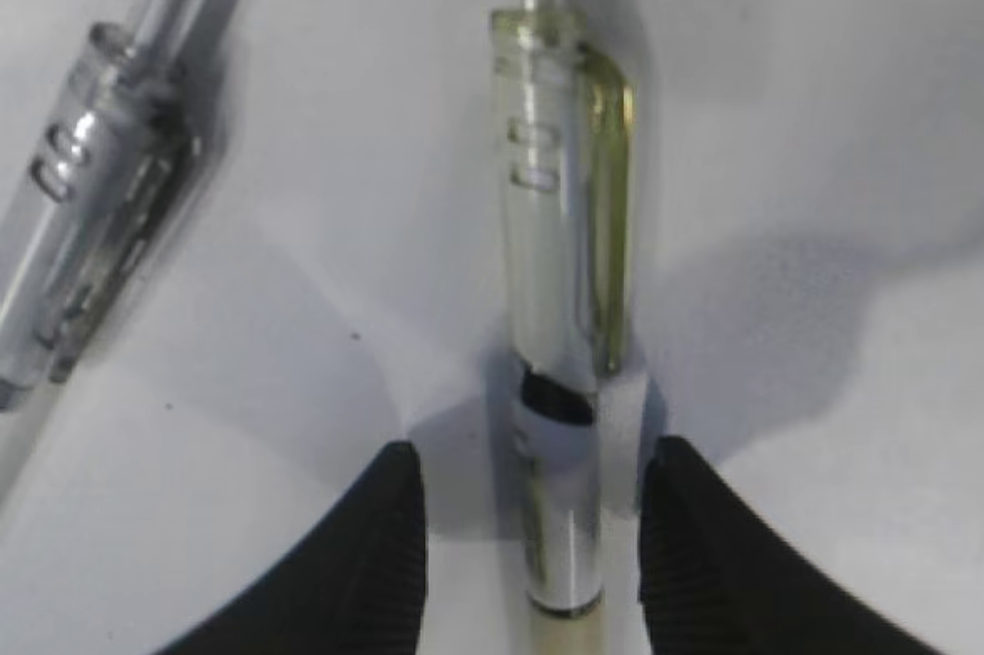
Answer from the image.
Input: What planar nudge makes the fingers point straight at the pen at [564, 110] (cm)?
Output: 0.4 centimeters right and 5.4 centimeters up should do it.
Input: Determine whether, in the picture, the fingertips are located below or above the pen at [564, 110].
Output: The fingertips appear below the pen at [564, 110] in the picture.
